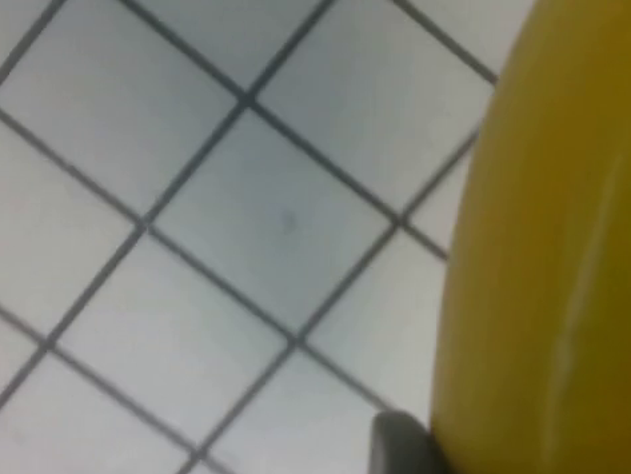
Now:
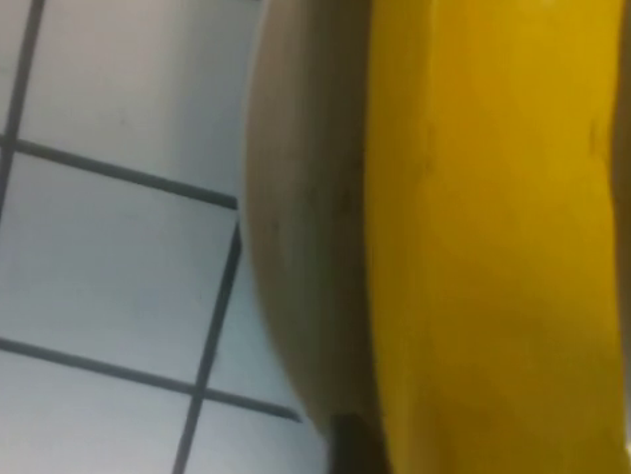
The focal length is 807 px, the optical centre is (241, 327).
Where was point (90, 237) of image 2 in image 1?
out of view
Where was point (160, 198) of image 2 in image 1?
out of view
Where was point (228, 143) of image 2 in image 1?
out of view
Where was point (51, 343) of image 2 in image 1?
out of view
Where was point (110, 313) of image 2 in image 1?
out of view
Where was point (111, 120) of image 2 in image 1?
out of view
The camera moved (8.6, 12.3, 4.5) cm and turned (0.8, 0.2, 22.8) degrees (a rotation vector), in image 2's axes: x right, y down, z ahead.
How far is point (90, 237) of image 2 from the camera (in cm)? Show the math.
Match in image 1: out of view, so can't triangulate
Depth by eye ≈ 17.0 cm
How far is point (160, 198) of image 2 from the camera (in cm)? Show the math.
Match in image 1: out of view, so can't triangulate
Depth by eye ≈ 16.9 cm
